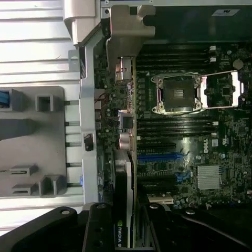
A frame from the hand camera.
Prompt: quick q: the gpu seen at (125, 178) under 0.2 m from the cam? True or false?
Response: True

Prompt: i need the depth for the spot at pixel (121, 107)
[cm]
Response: 38.2 cm

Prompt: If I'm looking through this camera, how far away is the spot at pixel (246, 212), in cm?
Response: 36.7 cm

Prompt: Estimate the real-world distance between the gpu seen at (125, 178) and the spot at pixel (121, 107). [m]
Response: 0.257 m

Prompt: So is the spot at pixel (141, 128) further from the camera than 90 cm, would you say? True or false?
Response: False

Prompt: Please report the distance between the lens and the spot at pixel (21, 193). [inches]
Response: 14.3 in

